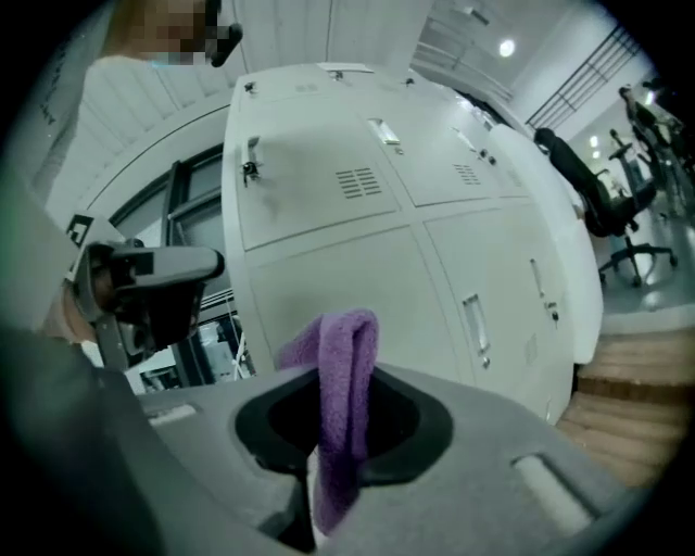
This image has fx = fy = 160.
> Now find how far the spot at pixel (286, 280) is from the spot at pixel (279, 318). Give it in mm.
roughly 55 millimeters
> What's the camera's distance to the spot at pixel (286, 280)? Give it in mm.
About 228 millimeters from the camera.
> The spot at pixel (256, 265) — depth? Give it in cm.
I'd estimate 23 centimeters.
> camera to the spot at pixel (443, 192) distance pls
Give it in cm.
Roughly 30 centimeters.
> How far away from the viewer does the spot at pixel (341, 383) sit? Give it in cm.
It's 8 centimeters away.
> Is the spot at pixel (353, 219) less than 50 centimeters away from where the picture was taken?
yes
